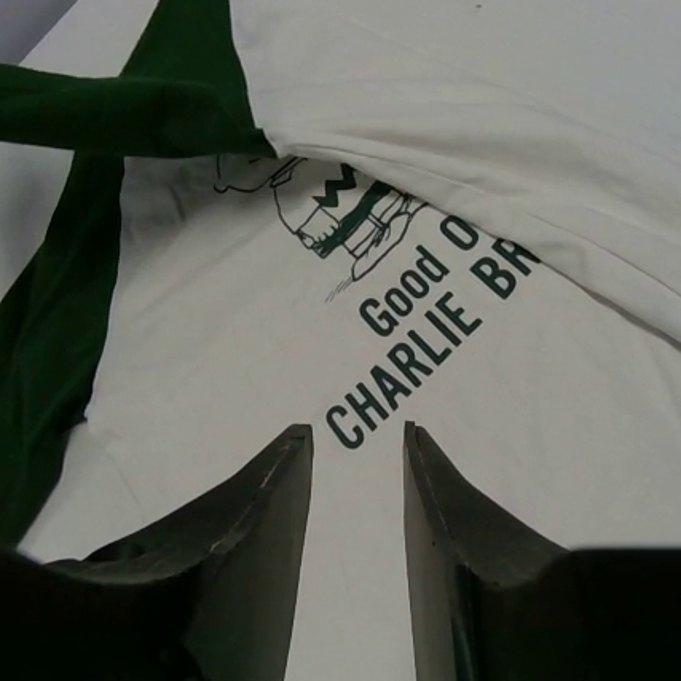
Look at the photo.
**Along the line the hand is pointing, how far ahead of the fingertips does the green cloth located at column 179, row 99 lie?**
0.309 m.

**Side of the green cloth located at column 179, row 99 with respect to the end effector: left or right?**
Left.

